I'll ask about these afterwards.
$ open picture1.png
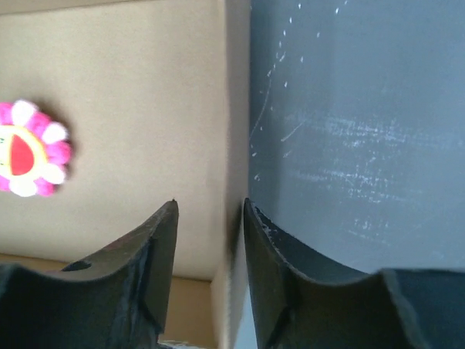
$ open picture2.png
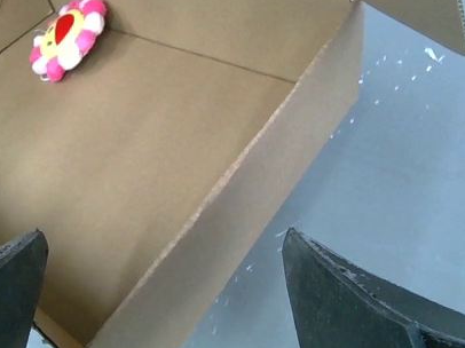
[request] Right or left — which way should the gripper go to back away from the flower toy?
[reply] right
